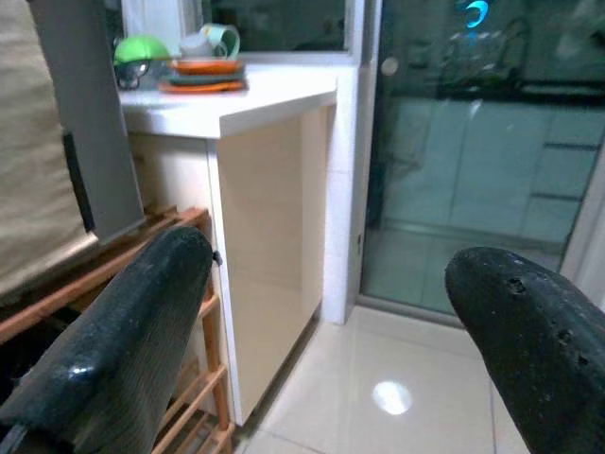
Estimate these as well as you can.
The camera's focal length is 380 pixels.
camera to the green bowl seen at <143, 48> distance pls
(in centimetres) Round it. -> 103 cm
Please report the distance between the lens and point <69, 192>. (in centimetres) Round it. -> 43 cm
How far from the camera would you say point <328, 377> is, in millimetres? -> 1066 mm
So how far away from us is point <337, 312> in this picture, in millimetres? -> 1199 mm
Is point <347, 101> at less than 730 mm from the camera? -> No
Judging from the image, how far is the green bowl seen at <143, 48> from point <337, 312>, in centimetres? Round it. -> 95 cm
